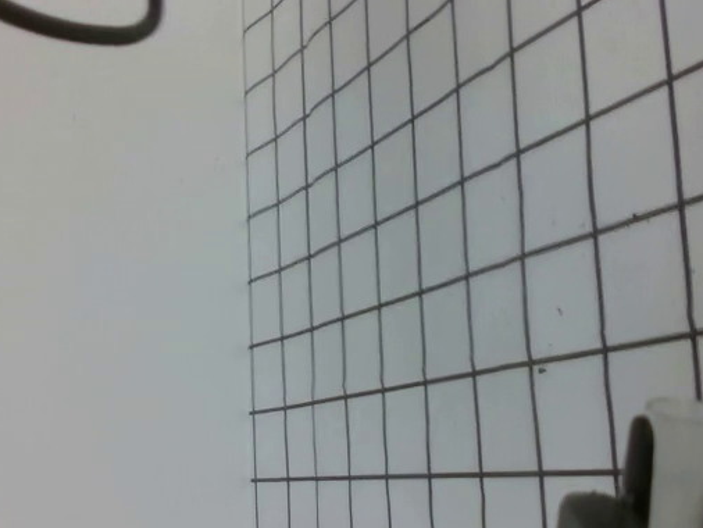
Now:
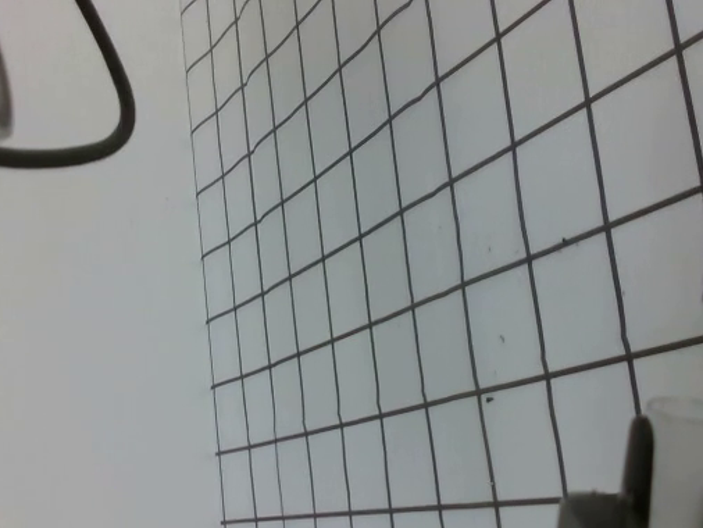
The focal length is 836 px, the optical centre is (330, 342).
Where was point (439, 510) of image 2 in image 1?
[480, 477]
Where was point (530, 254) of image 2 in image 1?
[596, 229]
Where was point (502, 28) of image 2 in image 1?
[584, 2]
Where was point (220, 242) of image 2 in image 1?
[268, 204]
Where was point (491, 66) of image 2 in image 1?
[569, 38]
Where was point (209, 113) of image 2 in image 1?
[264, 74]
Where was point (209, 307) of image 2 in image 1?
[252, 268]
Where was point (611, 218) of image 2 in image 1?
[686, 196]
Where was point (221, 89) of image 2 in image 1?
[279, 51]
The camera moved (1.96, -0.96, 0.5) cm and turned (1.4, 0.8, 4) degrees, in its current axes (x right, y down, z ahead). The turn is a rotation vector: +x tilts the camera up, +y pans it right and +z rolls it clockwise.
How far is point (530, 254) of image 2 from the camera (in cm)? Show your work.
Same point in image 1: (596, 229)
Lens distortion: small
With the camera's turn undone = (596, 229) rotated by (-1.4, -0.8, -4) degrees = (575, 232)
Parallax in x = 575 - 530 = 45 px
Pixels from centre = 575 - 330 = 245 px
Depth = (focal length * move right - pixels from centre * move ahead) / parallax = (836 * 1.96 - 245 * 0.5) / 45 = (1638.56 - 122.5) / 45 = 1516.06 / 45 = 33.7 cm
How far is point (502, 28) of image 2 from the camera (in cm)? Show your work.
Same point in image 1: (584, 2)
Lens distortion: small
With the camera's turn undone = (584, 2) rotated by (-1.4, -0.8, -4) degrees = (546, 11)
Parallax in x = 546 - 502 = 44 px
Pixels from centre = 546 - 330 = 216 px
Depth = (focal length * move right - pixels from centre * move ahead) / parallax = (836 * 1.96 - 216 * 0.5) / 44 = (1638.56 - 108) / 44 = 1530.56 / 44 = 34.8 cm
